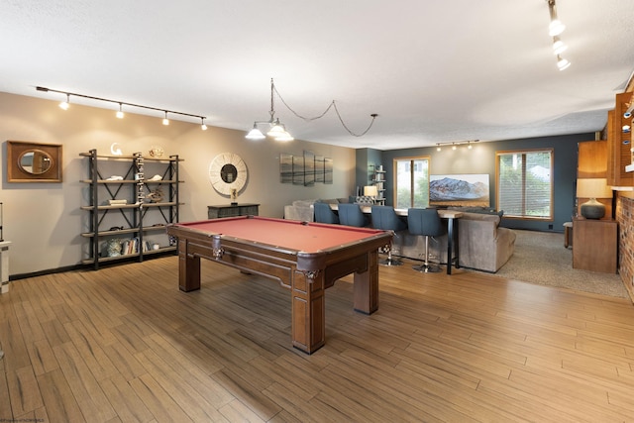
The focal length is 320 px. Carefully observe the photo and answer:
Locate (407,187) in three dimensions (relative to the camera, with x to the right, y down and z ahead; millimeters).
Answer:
(3108, -815, 10883)

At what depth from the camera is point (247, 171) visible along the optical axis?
720 cm

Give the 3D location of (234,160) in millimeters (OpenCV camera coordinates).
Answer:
(-1804, -1102, 6922)

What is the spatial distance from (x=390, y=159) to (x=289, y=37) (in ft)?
29.1

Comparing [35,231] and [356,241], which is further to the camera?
[35,231]

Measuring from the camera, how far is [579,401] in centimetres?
192

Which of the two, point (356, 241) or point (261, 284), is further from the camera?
point (261, 284)

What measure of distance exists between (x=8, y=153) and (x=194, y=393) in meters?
4.51

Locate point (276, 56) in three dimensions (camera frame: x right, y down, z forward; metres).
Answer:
(-0.39, -1.51, 3.10)

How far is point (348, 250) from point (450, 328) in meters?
1.22

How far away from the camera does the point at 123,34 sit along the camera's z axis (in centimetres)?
263

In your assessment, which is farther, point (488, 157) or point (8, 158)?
point (488, 157)

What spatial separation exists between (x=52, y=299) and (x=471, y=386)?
4.33 m

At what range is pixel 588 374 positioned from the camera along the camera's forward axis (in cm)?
219

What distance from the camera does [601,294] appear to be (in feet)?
12.2

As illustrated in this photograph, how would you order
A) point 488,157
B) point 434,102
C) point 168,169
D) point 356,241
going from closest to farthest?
point 356,241
point 434,102
point 168,169
point 488,157

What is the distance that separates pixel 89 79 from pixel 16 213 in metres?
2.28

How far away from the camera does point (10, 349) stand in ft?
8.32

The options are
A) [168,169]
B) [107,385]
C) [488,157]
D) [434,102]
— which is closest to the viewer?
[107,385]

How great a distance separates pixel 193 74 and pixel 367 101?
7.88 feet

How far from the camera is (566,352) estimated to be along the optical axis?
248 cm

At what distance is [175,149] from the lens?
19.6 feet

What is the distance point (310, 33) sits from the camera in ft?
8.62
